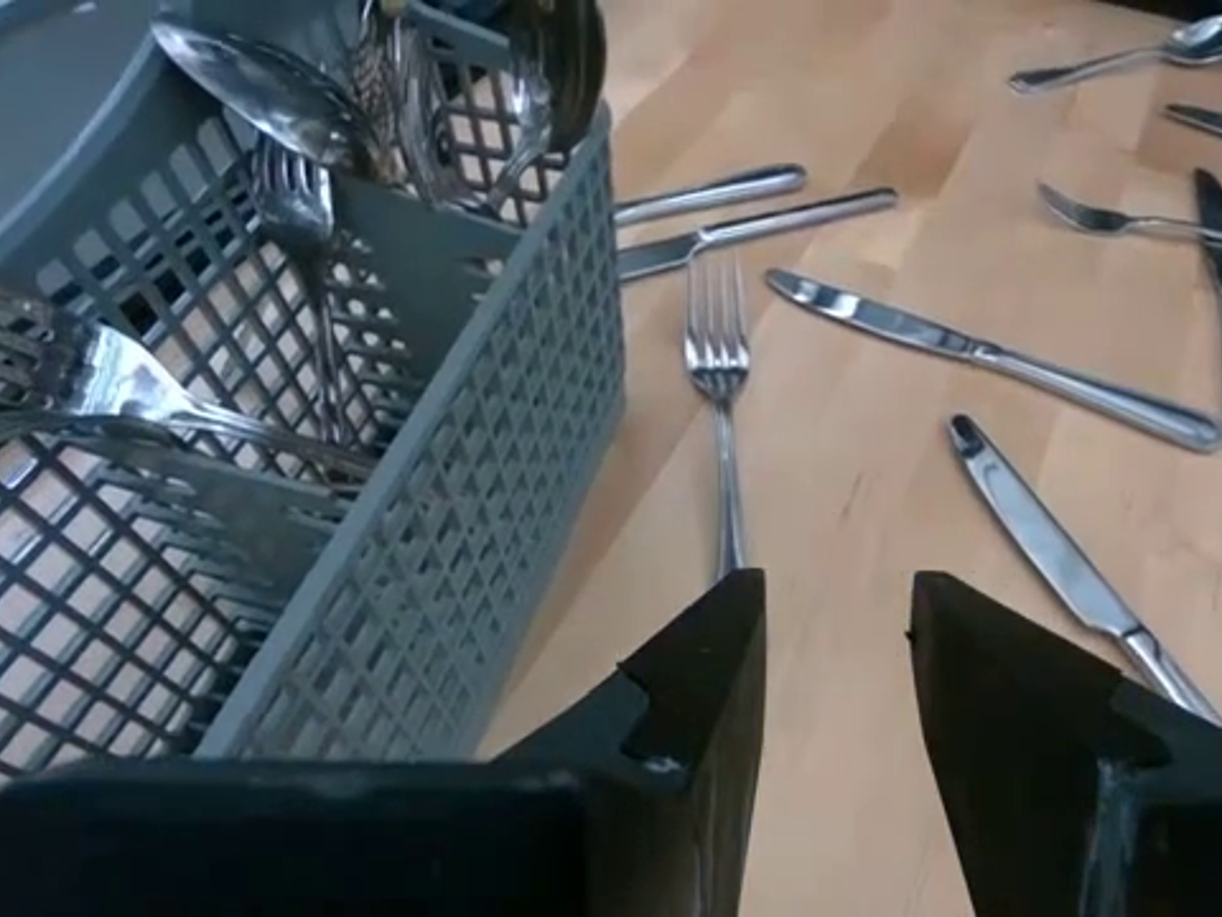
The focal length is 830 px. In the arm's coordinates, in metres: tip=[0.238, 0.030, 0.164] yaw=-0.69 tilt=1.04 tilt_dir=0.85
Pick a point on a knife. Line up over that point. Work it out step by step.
Knife: at (1164, 419)
Spot straight below the gripper: (745, 905)
Gap right in the picture ≈ 0.182 m
Gap up in the picture ≈ 0.191 m
Picture right, in the arm's axes = (cos(yaw), sin(yaw)) = (cos(-0.69), sin(-0.69)) = (0.771, -0.637)
Picture up, in the arm's axes = (-sin(yaw), cos(yaw)) = (0.637, 0.771)
Move = gap right * picture right + gap up * picture up = 0.182 * (0.771, -0.637) + 0.191 * (0.637, 0.771) = (0.262, 0.031) m
New position = tip + move = (0.238, 0.030) + (0.262, 0.031) = (0.500, 0.061) m
Length of the move = sqrt(0.262^2 + 0.031^2) = 0.264 m
Already lined up (within 0.02 m)? 0.264 >= 0.02, so no
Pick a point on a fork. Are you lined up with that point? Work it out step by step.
Fork: at (716, 314)
Spot straight below the gripper: (745, 905)
Gap right in the picture ≈ -0.014 m
Gap up in the picture ≈ 0.248 m
Picture right, in the arm's axes = (cos(yaw), sin(yaw)) = (cos(-0.69), sin(-0.69)) = (0.771, -0.637)
Picture up, in the arm's axes = (-sin(yaw), cos(yaw)) = (0.637, 0.771)
Move = gap right * picture right + gap up * picture up = -0.014 * (0.771, -0.637) + 0.248 * (0.637, 0.771) = (0.147, 0.200) m
New position = tip + move = (0.238, 0.030) + (0.147, 0.200) = (0.385, 0.230) m
Length of the move = sqrt(0.147^2 + 0.200^2) = 0.248 m
Lined up (within 0.02 m)? 0.248 >= 0.02, so no
